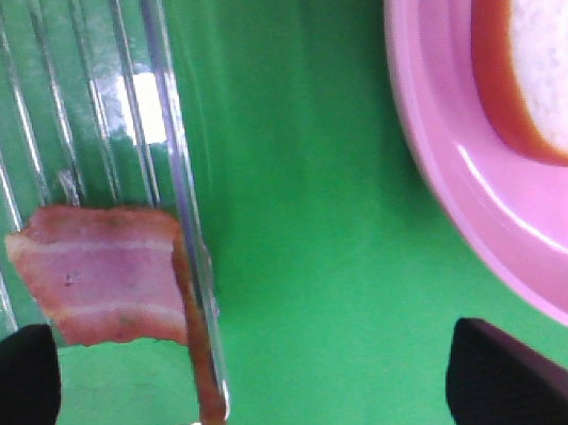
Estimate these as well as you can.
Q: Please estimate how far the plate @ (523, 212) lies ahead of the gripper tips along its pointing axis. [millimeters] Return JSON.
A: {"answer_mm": 52}
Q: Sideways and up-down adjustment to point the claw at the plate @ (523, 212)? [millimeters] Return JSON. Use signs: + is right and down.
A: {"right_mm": 85, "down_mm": -16}
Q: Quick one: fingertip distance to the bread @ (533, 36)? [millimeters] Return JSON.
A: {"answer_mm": 108}
